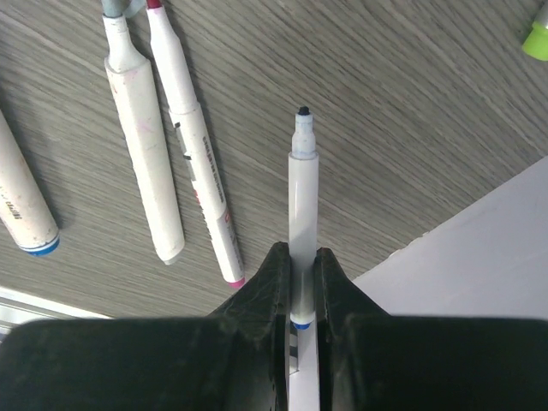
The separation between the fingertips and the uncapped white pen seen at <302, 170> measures 5 centimetres.
